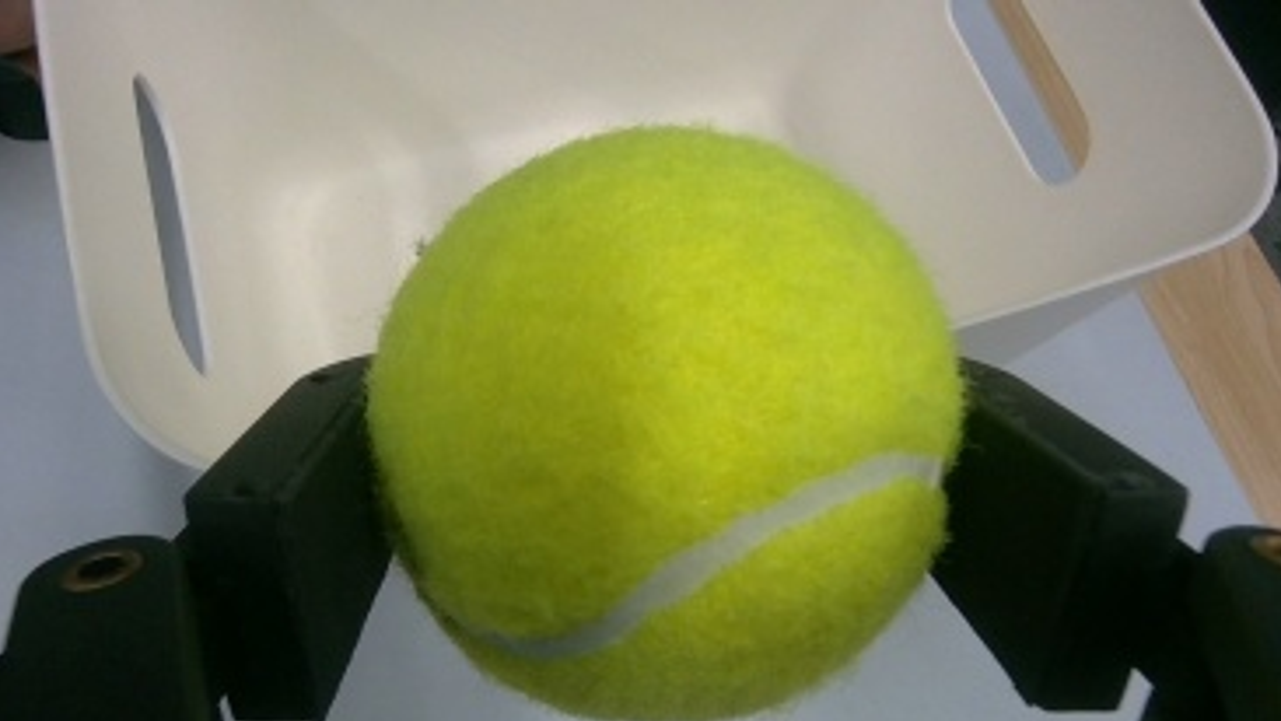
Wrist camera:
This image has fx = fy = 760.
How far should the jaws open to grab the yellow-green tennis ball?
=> About 0.064 m.
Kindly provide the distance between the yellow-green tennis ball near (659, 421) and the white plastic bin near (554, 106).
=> About 0.282 m.
